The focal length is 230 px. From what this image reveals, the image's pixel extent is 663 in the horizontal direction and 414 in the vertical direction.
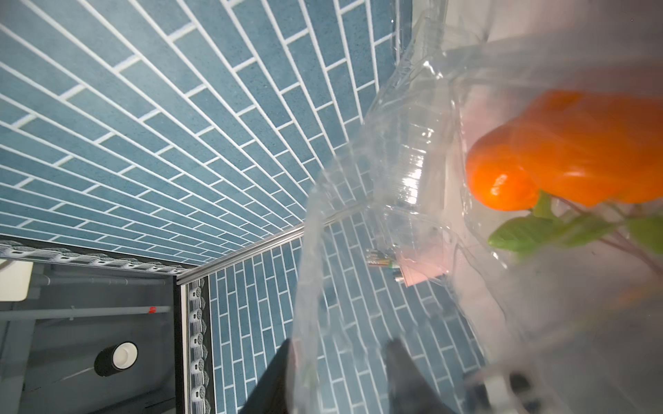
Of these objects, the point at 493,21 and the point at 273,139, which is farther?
the point at 273,139

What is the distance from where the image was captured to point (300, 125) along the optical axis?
0.46m

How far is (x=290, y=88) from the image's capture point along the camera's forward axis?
1.261ft

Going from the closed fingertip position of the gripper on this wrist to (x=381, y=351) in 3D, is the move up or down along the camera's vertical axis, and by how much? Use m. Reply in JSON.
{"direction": "down", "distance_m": 0.320}

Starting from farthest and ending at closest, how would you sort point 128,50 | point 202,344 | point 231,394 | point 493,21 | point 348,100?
1. point 202,344
2. point 231,394
3. point 348,100
4. point 128,50
5. point 493,21

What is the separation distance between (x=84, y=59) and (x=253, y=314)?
2.473 feet

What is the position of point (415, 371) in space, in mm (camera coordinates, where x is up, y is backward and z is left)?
(-47, -74, -26)

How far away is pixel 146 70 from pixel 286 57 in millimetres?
181

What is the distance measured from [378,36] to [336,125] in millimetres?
168

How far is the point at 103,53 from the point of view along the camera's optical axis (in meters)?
0.27

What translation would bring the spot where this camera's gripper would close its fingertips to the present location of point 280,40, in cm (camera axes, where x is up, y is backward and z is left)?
(27.2, -22.3, 7.3)

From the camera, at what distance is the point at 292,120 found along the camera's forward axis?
444mm

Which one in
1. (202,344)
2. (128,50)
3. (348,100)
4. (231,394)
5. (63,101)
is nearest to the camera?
(128,50)

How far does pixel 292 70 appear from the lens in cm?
35.9

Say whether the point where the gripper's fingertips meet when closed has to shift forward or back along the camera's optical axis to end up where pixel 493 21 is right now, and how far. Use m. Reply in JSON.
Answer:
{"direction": "forward", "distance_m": 0.081}

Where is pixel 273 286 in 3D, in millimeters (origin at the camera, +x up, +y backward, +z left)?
(-246, -843, 218)

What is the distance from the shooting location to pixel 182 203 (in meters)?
0.55

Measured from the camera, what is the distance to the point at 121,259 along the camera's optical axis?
0.70 metres

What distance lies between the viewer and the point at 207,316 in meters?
0.88

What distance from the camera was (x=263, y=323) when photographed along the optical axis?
0.81 metres

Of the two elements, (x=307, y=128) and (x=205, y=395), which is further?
(x=205, y=395)

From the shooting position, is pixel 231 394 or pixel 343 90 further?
pixel 231 394

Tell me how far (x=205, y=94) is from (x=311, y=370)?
38.1 cm

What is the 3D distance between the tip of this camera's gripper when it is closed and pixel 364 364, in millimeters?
718

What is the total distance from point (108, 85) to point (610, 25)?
46.4 cm

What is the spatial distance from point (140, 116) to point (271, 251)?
1.990ft

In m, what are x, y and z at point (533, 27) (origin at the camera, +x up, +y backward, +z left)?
(0.110, -0.147, -0.126)
